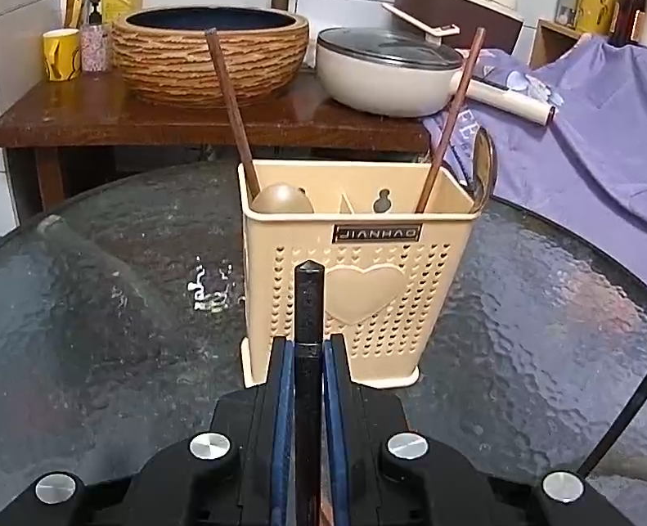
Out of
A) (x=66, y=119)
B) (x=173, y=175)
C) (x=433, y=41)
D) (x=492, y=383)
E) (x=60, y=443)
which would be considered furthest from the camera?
(x=433, y=41)

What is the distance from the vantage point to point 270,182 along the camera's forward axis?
326 millimetres

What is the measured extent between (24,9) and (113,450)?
0.918 m

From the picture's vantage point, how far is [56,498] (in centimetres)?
6.5

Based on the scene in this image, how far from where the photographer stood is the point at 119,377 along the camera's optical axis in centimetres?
35.3

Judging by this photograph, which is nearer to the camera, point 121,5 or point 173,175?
point 173,175

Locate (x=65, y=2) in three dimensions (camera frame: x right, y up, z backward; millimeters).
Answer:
(-622, 617, -973)

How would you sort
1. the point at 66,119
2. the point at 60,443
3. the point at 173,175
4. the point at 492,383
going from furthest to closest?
the point at 66,119
the point at 173,175
the point at 492,383
the point at 60,443

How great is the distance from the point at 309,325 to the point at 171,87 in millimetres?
780

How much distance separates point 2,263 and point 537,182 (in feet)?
2.700

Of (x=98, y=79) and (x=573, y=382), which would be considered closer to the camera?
(x=573, y=382)

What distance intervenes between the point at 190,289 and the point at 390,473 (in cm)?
39.4

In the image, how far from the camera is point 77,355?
1.190ft

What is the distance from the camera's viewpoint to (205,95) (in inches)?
31.61

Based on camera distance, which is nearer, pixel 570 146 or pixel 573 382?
pixel 573 382

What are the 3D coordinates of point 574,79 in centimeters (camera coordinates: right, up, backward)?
(58.4, 41.0, -100.0)

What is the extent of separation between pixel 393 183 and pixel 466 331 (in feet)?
0.570

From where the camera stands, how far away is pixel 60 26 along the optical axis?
3.264ft

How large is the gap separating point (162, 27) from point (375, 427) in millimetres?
1093

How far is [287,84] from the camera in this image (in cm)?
91.3

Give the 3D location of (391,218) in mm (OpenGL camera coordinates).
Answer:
(38, 25, -280)

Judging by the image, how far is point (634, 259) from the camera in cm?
73.3

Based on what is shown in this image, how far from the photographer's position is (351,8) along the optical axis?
1.137m
